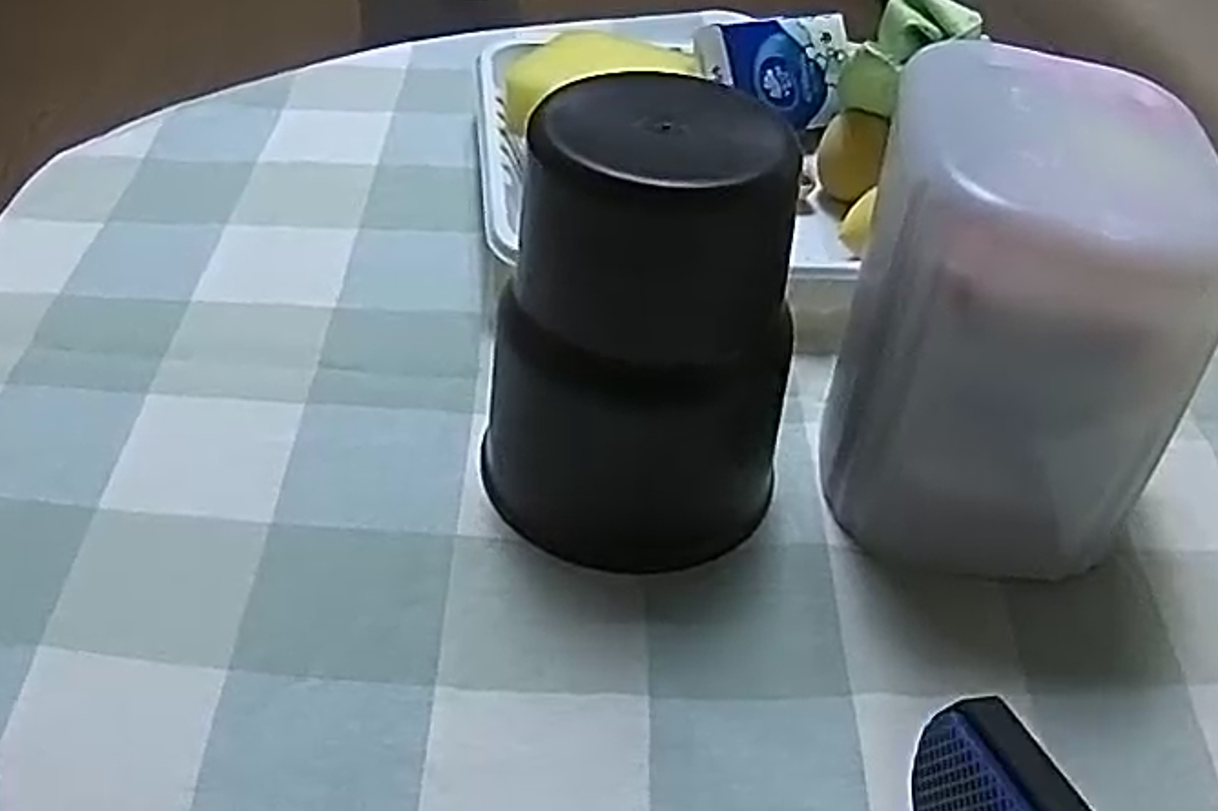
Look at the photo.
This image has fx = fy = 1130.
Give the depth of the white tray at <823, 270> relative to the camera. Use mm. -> Estimated at 364 millimetres.
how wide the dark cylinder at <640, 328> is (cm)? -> It measures about 7.5 centimetres.
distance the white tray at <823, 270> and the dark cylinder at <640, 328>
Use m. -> Somewhere around 0.130 metres.
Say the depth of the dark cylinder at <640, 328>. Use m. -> Roughly 0.265 metres.
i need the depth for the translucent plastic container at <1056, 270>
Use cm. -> Roughly 22.7 centimetres.
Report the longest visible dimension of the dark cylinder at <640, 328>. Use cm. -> Estimated 13.2 centimetres.
